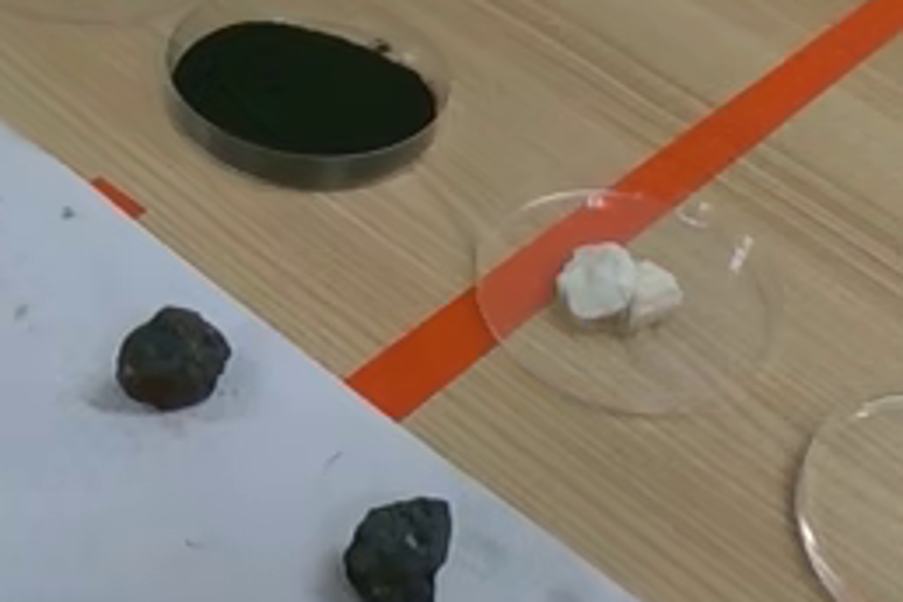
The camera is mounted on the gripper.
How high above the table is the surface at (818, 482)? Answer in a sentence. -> It's 0 millimetres up.
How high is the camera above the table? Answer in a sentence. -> It's 284 millimetres up.
